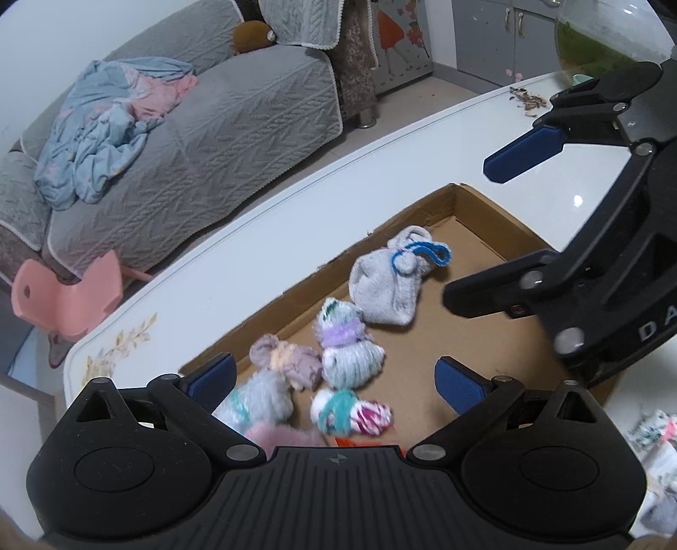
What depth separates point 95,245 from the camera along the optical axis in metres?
0.813

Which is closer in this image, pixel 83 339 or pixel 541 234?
pixel 541 234

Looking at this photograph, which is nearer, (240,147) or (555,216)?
(555,216)

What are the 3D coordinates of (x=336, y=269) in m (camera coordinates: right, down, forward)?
(-0.002, -0.013, 0.269)

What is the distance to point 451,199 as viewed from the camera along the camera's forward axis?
29.5 cm

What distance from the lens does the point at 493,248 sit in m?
0.285

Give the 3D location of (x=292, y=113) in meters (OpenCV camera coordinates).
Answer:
(-0.155, -0.581, 0.943)

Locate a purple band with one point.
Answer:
(343, 333)

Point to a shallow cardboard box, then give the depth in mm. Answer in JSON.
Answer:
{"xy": [478, 203], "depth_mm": 267}

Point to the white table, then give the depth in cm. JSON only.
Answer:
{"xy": [295, 220], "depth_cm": 36.8}

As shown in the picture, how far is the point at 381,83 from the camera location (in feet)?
4.048

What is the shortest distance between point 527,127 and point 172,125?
1.002 metres

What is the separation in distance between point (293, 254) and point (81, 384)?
0.360 meters

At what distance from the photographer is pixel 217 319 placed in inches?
12.57

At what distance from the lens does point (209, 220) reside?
1.040 metres

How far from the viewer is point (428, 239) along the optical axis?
0.876 feet

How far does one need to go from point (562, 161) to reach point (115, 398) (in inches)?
19.73

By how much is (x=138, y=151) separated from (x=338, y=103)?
713mm

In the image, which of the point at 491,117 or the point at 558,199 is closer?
the point at 558,199

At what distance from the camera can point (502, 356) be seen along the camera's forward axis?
0.233 meters
